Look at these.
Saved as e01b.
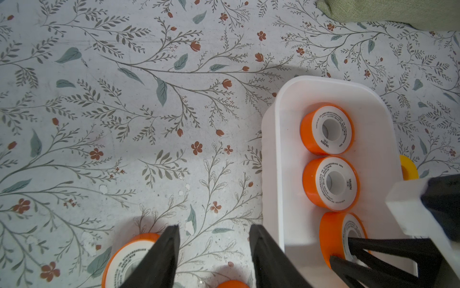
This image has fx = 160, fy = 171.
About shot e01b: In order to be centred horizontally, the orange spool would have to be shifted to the left.
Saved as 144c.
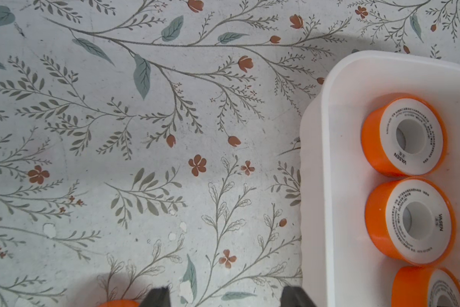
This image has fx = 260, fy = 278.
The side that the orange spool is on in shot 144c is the right.
